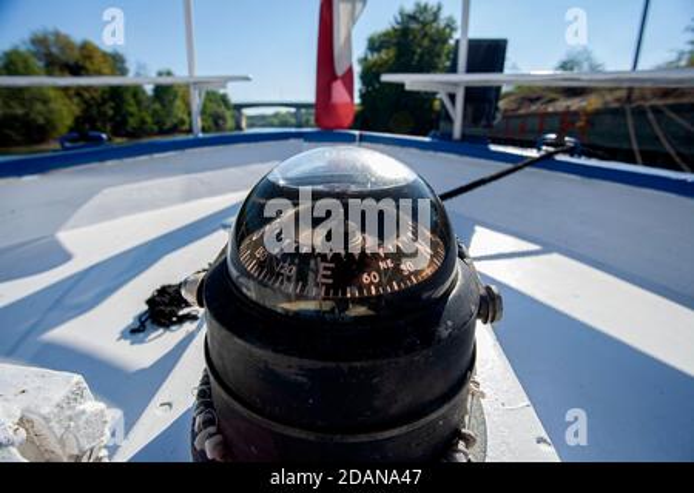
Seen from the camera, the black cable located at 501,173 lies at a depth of 6.0 feet.
